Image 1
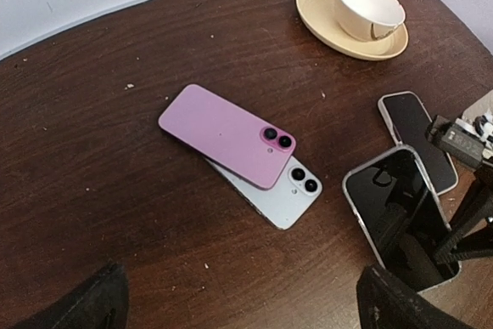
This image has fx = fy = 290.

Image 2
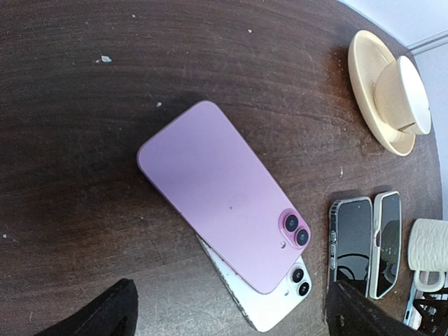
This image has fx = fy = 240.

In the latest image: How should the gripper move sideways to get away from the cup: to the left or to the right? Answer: left
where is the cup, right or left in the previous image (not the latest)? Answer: right
